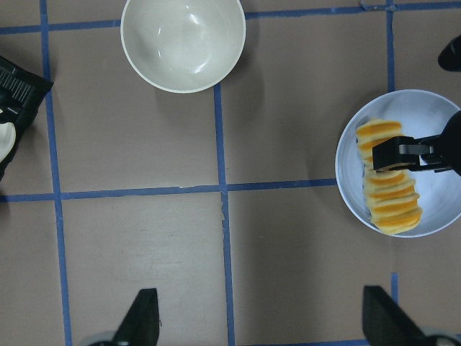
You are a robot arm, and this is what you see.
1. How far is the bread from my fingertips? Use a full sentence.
The distance separating the bread from the fingertips is 329 millimeters.
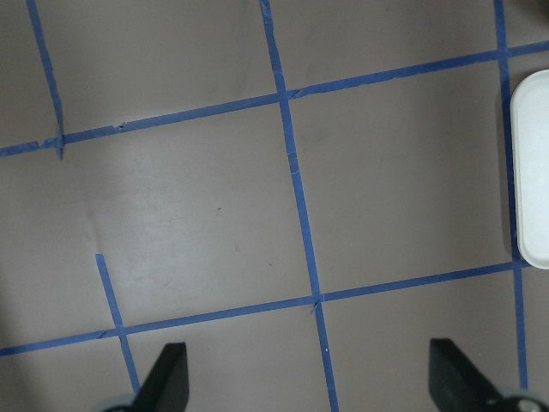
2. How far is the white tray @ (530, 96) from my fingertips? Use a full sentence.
The distance separating the white tray from the fingertips is 416 millimeters.
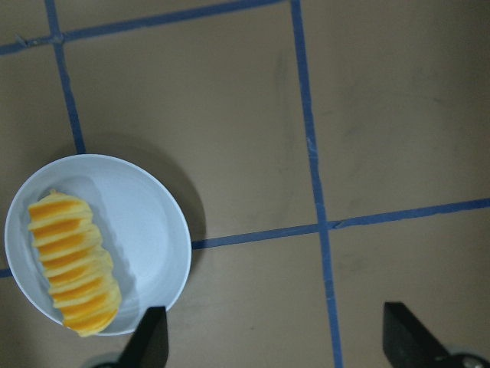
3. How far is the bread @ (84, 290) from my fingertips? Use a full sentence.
The distance separating the bread from the fingertips is 270 millimeters.
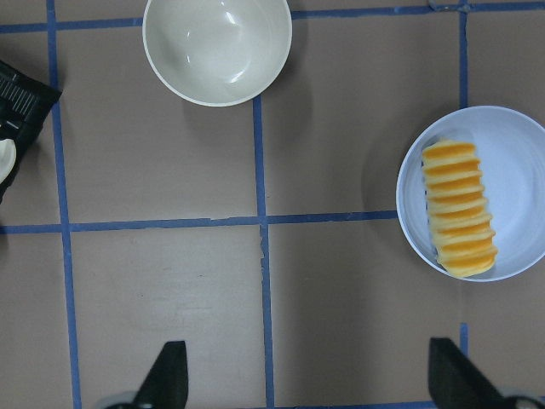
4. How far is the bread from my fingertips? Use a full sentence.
The distance separating the bread from the fingertips is 328 millimeters.
